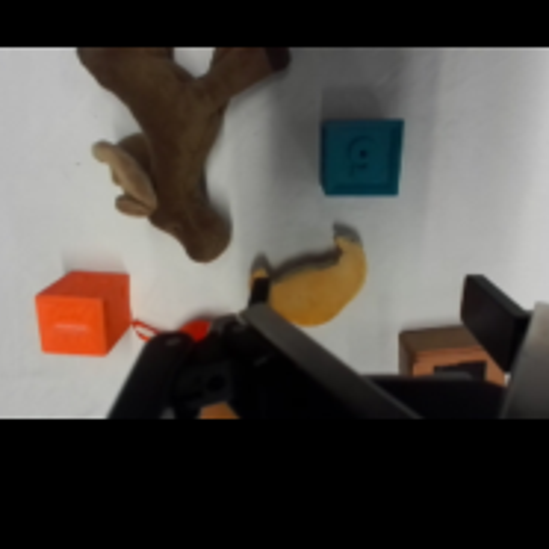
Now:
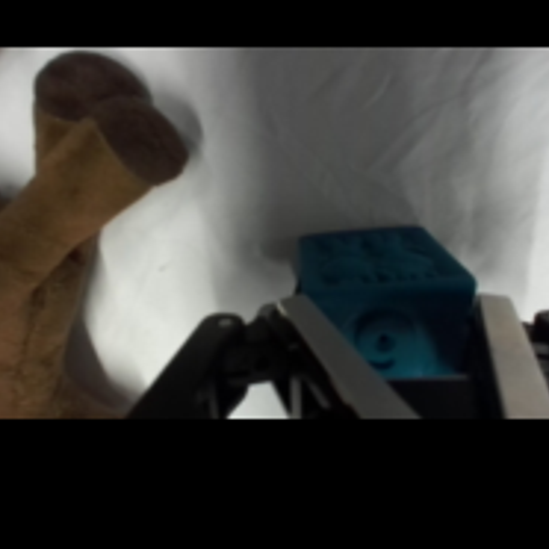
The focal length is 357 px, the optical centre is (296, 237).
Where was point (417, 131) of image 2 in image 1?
[395, 70]
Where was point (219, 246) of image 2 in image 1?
[288, 123]
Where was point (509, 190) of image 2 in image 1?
[439, 106]
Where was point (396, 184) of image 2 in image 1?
[383, 97]
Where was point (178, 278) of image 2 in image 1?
[262, 140]
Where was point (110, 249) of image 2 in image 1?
[229, 119]
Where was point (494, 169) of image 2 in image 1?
[432, 94]
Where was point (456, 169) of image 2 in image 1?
[413, 92]
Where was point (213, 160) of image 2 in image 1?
[293, 74]
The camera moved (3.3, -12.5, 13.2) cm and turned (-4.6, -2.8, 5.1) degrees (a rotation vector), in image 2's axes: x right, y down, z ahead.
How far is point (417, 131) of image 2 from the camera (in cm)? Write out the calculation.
Match in image 1: (395, 70)
Lens distortion: small
Corrected for the turn = (395, 70) rotated by (4.6, 2.8, -5.1) degrees = (401, 21)
Shift in y = 21 − 131 = -110 px
Pixels from centre = 21 − 237 = -216 px
Depth = (focal length × move down − pixels from centre × move ahead) / shift = (357 × (-12.5) − (-216) × 13.2) / (-110) = (-4462.5 − (-2851.2)) / (-110) = -1611.3 / (-110) = 14.6 cm
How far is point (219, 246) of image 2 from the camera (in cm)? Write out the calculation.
Match in image 1: (288, 123)
Lens distortion: small
Corrected for the turn = (288, 123) rotated by (4.6, 2.8, -5.1) degrees = (294, 91)
Shift in y = 91 − 246 = -155 px
Pixels from centre = 91 − 237 = -146 px
Depth = (focal length × move down − pixels from centre × move ahead) / shift = (357 × (-12.5) − (-146) × 13.2) / (-155) = (-4462.5 − (-1927.2)) / (-155) = -2535.3 / (-155) = 16.4 cm
